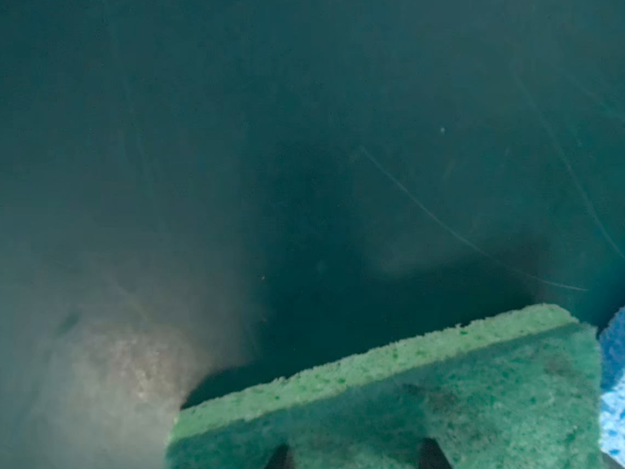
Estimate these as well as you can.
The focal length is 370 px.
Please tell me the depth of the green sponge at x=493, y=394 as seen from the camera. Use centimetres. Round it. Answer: 9 cm.
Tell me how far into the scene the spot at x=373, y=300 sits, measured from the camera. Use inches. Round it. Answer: 4 in.
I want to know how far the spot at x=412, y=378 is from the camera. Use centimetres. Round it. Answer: 10 cm.
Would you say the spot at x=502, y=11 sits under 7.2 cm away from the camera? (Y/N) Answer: N.
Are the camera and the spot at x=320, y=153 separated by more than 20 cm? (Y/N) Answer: N.
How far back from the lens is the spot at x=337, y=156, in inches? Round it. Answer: 4 in.
